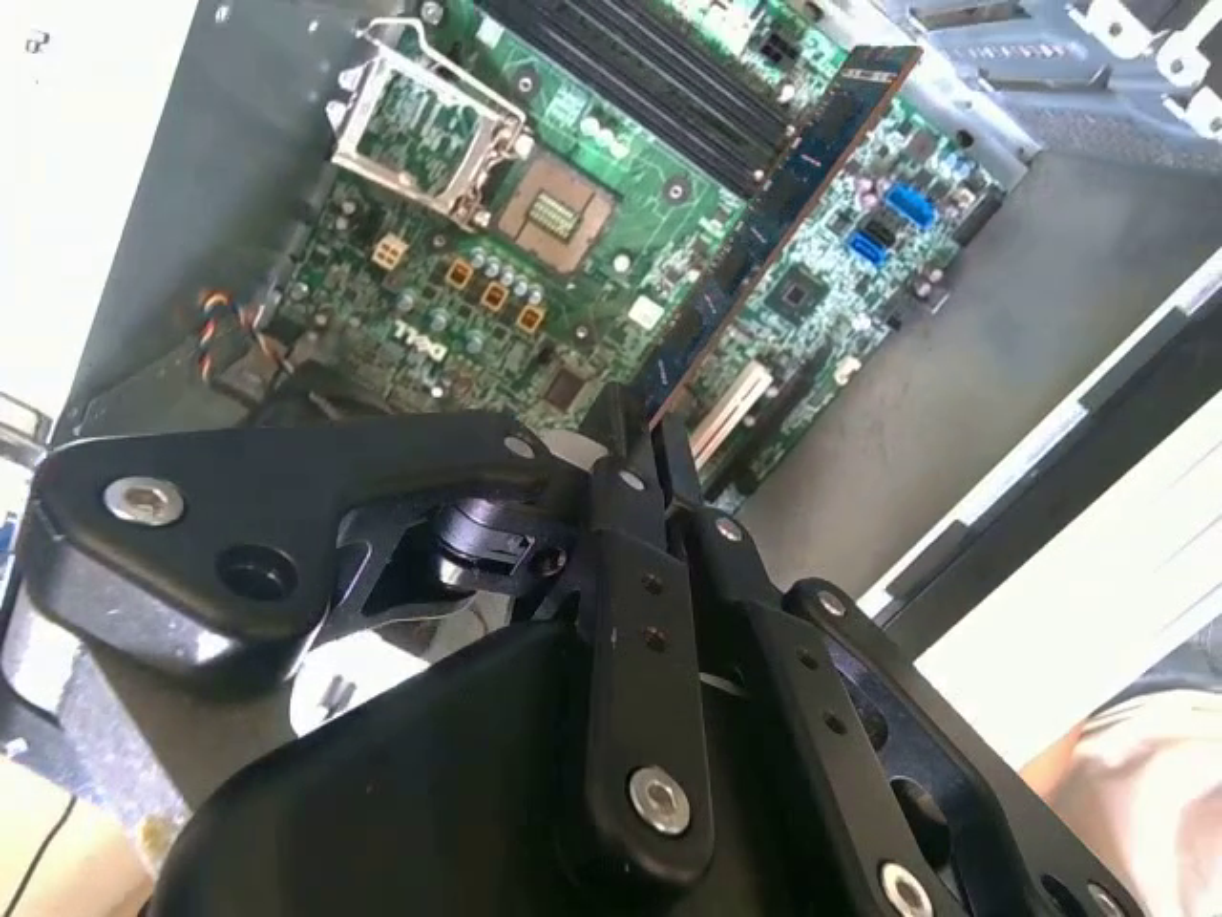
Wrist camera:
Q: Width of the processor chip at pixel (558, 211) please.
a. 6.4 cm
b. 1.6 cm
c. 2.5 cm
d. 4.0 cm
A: d. 4.0 cm
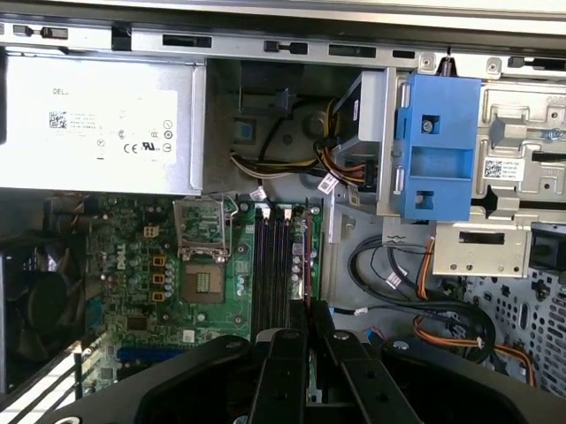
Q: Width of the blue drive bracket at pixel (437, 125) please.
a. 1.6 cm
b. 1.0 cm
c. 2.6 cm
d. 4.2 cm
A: d. 4.2 cm
